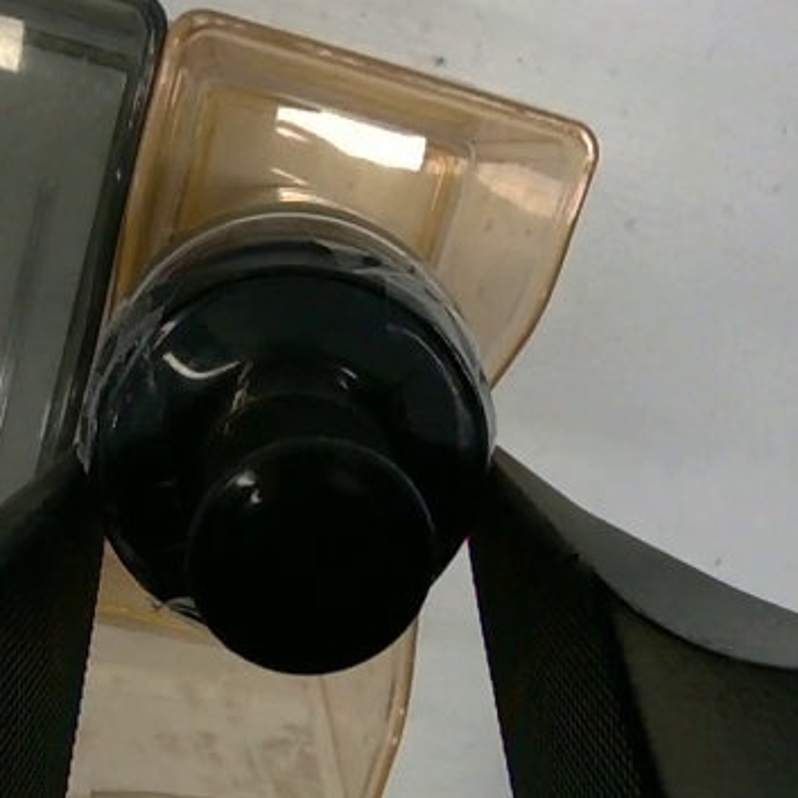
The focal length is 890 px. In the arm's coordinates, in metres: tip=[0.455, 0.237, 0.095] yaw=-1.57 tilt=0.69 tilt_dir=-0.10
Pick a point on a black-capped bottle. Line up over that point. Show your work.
Black-capped bottle: pixel (292, 432)
Going straight down, the gripper lands at: (290, 439)
Gap right in the image ≈ -0.003 m
Gap up in the image ≈ 0.017 m
Image right, in the arm's axes = (cos(yaw), sin(yaw)) = (cos(-1.57), sin(-1.57)) = (0.001, -1.000)
Image up, in the arm's axes = (-sin(yaw), cos(yaw)) = (1.000, 0.001)
Move = gap right × image right + gap up × image up = -0.003 × (0.001, -1.000) + 0.017 × (1.000, 0.001) = (0.017, 0.003) m
Goal = tip + move = (0.455, 0.237) + (0.017, 0.003) = (0.472, 0.240) m
Distance to move = √(0.017² + 0.003²) = 0.017 m
Lined up already (within 0.02 m)? 0.017 < 0.02, so yes
